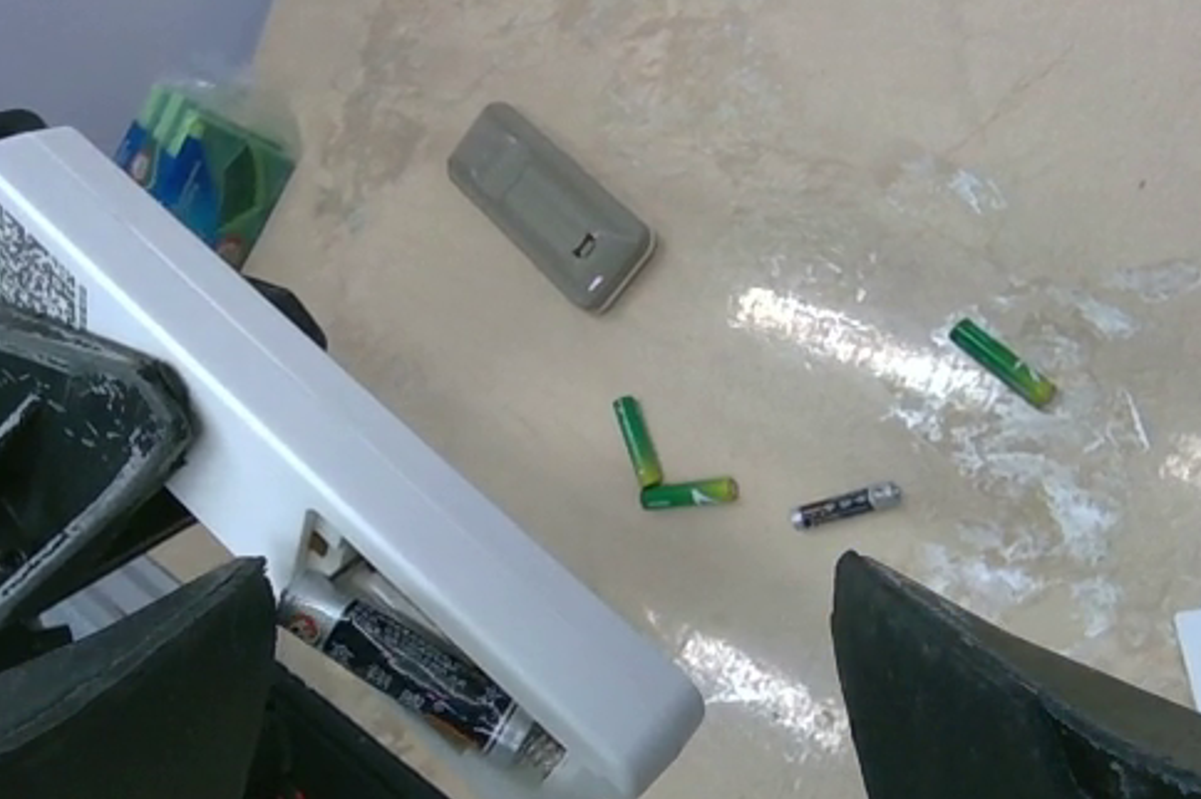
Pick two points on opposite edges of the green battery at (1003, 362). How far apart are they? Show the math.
Physical size ≈ 4.3 cm
Edge pixels: (957, 327), (1051, 400)
Size in the image = √((1051 - 957)² + (400 - 327)²) = 119 px
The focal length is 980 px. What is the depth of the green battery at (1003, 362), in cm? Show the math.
Depth = focal length × physical size / size in the image = 980 × 4.3 / 119 = 35.4 cm
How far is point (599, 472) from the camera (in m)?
0.460
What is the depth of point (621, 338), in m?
0.463
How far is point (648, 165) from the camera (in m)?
0.467
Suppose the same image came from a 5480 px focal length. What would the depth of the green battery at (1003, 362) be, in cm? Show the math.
Depth = focal length × physical size / size in the image = 5480 × 4.3 / 119 = 198.0 cm
